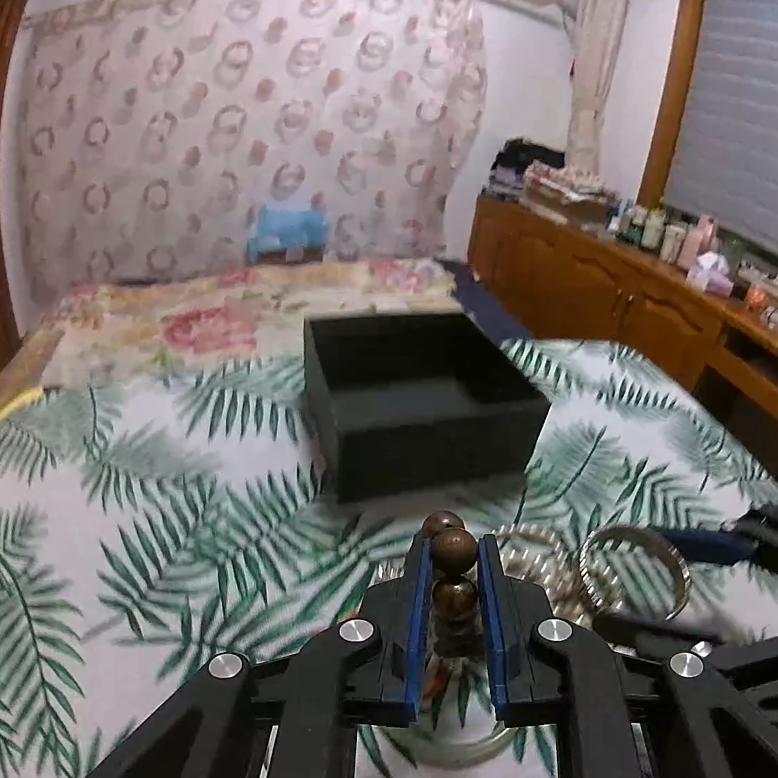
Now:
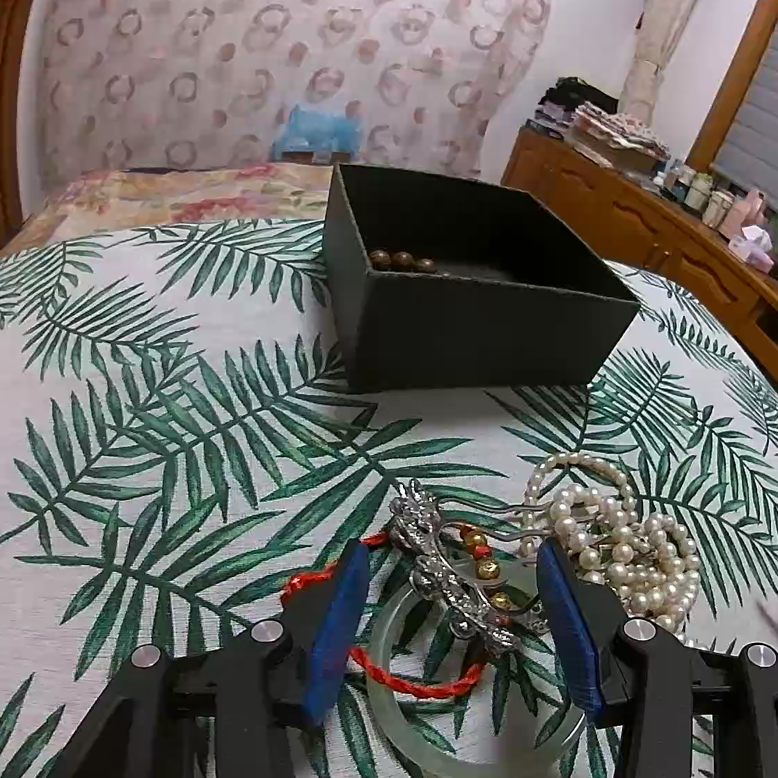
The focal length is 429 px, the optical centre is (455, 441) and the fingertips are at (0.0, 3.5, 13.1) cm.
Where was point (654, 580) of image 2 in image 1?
[579, 612]
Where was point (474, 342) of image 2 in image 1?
[423, 459]
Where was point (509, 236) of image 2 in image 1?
[459, 352]
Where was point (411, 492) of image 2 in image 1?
[388, 571]
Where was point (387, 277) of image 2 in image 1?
[350, 432]
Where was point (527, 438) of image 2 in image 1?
[476, 520]
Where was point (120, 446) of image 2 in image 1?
[182, 559]
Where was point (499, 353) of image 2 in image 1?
[445, 462]
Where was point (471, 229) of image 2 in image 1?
[421, 351]
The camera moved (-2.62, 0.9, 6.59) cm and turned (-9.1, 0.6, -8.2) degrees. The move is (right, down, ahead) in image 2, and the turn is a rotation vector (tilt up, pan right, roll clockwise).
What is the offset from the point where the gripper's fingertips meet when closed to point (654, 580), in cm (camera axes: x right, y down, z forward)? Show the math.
Match in image 1: (579, 612)
Lens distortion: too large to triangulate
Depth by eye: about 14.0 cm
Right of the camera: about 7.3 cm
Down from the camera: about 5.1 cm
Offset = (right, down, depth) - fingertips = (7.3, 5.1, 14.0) - (0.0, 3.5, 13.1) = (7.3, 1.6, 0.9) cm
Would closing now pinch that exact spot? no
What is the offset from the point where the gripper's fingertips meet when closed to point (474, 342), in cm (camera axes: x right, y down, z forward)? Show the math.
Match in image 1: (423, 459)
Lens distortion: small
Corrected for the turn = (423, 459) rotated by (9.1, -0.6, 8.2) degrees = (421, 386)
Disparity in x = 421 - 474 = -53 px
Pixels from centre = 421 - 455 = -34 px
Depth = (focal length * move right - pixels from centre * move ahead) / disparity = (429 * (-2.62) - (-34) * 6.59) / (-53) = (-1123.98 - (-224.06)) / (-53) = -899.92 / (-53) = 17.0 cm
Right of the camera = (x - centre x) * depth / focal length = (474 - 455) * 17.0 / 429 = 0.8 cm
Down from the camera = (y - centre y) * depth / focal length = (342 - 441) * 17.0 / 429 = -3.9 cm
Offset = (right, down, depth) - fingertips = (0.8, -3.9, 17.0) - (0.0, 3.5, 13.1) = (0.8, -7.4, 3.9) cm
Would closing now pinch that exact spot? no
